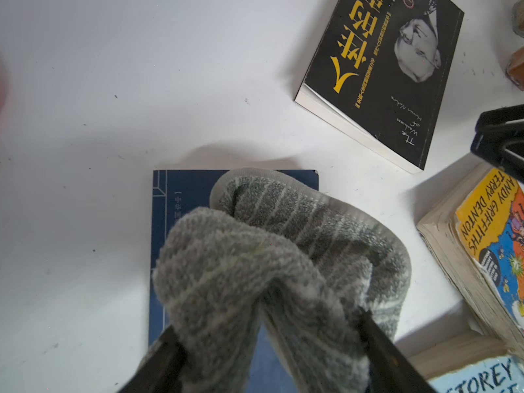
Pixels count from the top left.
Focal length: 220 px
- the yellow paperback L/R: right
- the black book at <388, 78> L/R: right
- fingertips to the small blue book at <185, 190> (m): 0.113
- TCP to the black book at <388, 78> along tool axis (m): 0.186
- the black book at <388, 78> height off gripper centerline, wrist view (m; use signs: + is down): -0.085
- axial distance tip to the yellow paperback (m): 0.107
